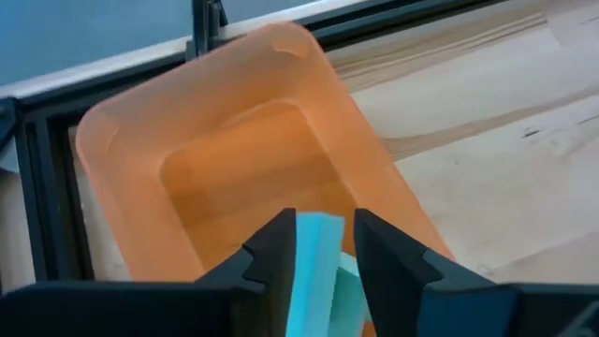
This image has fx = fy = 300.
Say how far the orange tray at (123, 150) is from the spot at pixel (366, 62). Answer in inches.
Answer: 6.9
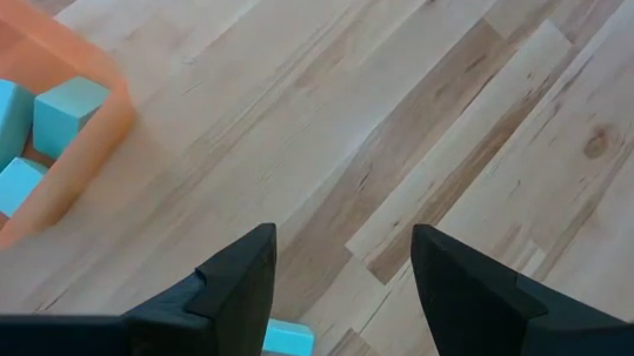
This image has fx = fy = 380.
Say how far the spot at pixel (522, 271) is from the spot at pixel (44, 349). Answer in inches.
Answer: 13.5
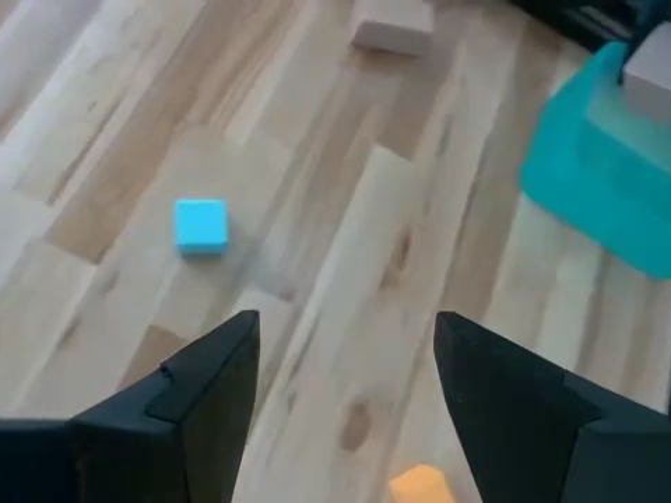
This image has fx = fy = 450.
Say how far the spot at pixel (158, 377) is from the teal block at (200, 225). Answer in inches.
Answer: 8.6
